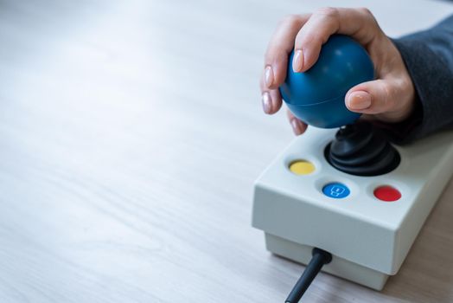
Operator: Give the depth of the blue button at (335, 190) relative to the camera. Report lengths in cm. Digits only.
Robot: 76
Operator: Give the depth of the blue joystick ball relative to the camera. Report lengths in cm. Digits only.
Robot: 73
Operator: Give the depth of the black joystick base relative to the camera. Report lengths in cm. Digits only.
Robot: 78
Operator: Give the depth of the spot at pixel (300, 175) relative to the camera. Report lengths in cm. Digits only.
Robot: 77
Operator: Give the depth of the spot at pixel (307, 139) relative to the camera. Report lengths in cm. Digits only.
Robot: 81
